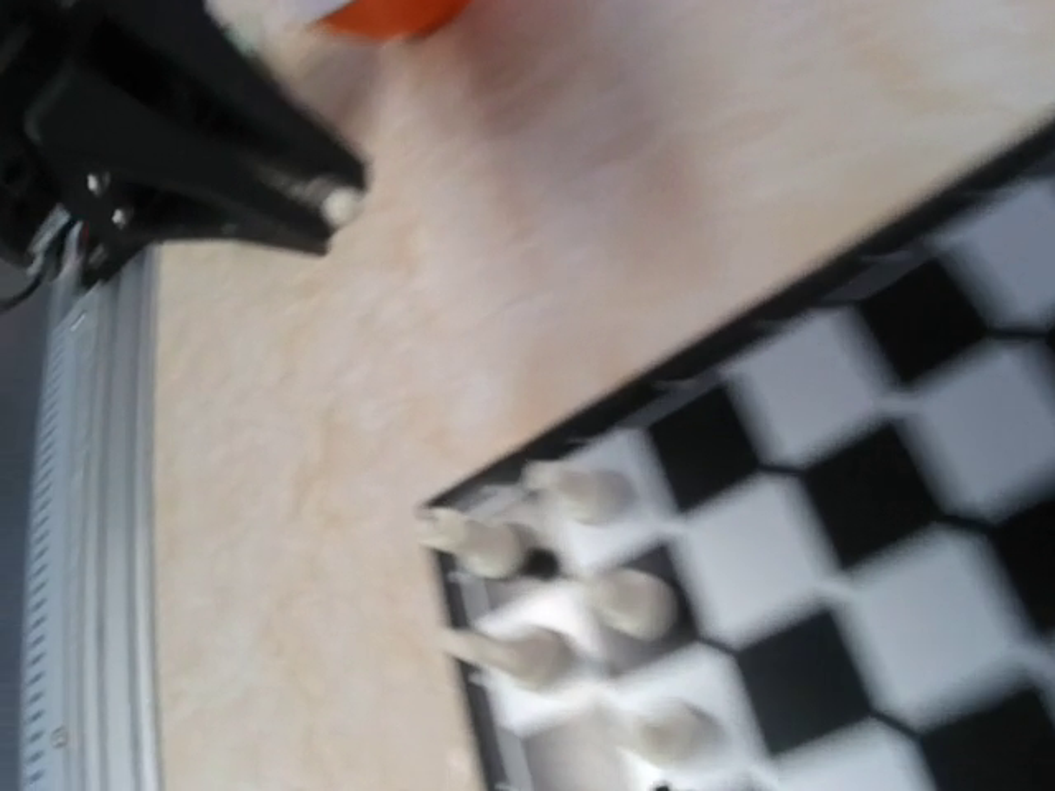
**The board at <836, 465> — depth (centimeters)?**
19.1

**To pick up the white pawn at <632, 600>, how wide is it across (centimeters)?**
1.5

